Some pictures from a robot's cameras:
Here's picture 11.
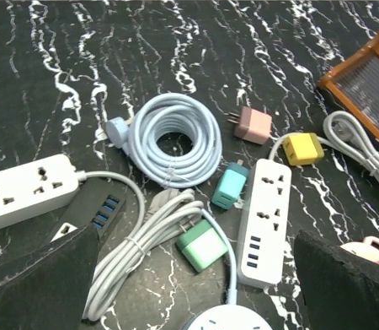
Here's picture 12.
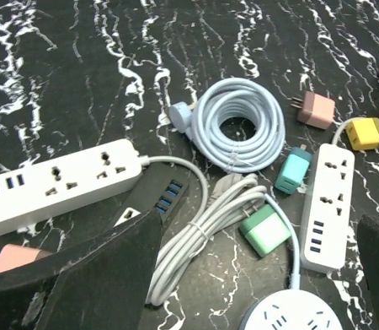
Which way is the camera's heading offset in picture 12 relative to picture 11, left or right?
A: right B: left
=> B: left
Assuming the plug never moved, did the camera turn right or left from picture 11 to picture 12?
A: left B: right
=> A: left
